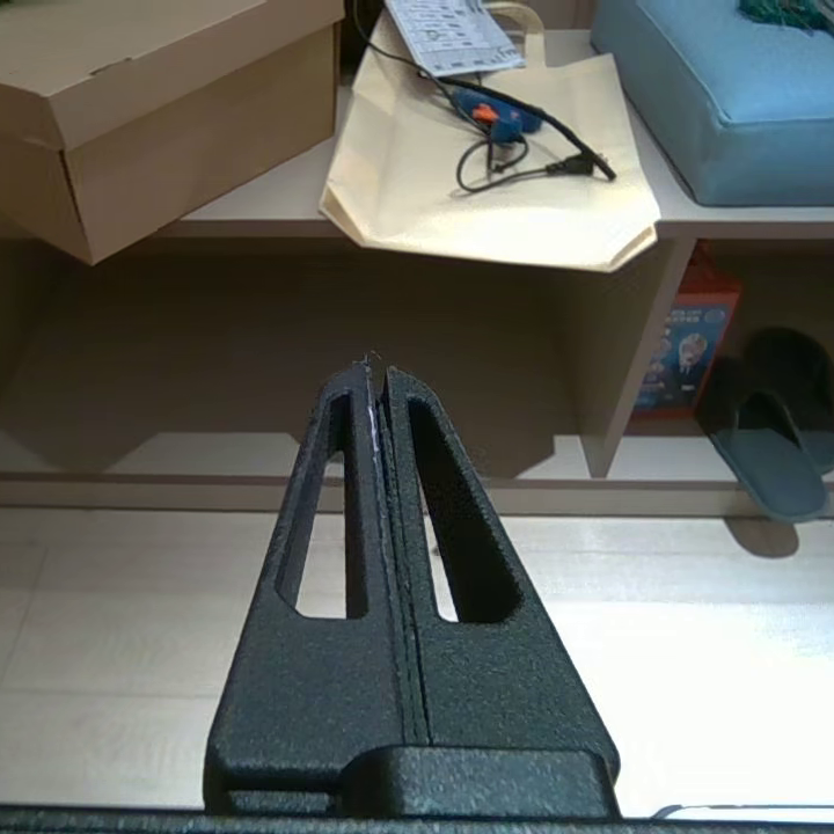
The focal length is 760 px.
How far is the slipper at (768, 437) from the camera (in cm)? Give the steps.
Physical size ≈ 9.4 cm
Opposite edges: (729, 465), (793, 421)
Size in the image = √((793 − 729)² + (465 − 421)²) = 78 px
Depth = focal length × physical size ÷ size in the image = 760 × 9.4 ÷ 78 = 91.6 cm
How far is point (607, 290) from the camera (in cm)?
88.7
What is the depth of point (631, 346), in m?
0.809
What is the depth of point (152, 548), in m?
0.968
